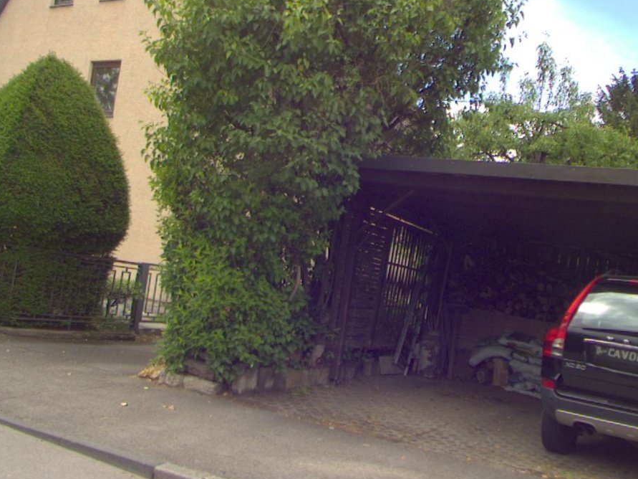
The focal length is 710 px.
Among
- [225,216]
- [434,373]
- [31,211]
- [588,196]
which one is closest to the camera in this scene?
[588,196]

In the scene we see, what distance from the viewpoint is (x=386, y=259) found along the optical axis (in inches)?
381

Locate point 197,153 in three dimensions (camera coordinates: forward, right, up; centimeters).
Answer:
(724, -122, 83)

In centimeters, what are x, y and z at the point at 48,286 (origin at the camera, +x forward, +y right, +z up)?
(1032, -389, -66)

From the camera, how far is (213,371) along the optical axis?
733 centimetres

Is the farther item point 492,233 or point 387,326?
point 492,233

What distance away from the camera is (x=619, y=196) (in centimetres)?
646

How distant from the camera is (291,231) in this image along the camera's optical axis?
304 inches

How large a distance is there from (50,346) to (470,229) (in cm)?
640

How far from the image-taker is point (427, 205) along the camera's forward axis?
914 cm

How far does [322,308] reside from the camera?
880cm

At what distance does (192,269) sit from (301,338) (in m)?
1.68

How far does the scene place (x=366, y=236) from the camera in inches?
362

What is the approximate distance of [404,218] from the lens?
32.3 ft

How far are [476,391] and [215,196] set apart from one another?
16.2 ft

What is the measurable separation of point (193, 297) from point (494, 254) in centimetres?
626

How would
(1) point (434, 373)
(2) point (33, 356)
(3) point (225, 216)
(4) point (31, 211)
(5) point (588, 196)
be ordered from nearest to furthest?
(5) point (588, 196)
(3) point (225, 216)
(2) point (33, 356)
(4) point (31, 211)
(1) point (434, 373)

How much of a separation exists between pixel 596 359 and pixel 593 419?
491 mm

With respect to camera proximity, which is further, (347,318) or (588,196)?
(347,318)

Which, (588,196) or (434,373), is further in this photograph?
(434,373)

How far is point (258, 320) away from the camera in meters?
7.45

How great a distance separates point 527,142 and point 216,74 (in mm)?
6185

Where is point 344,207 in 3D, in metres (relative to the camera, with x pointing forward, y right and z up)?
(8.86, 0.32, 0.38)
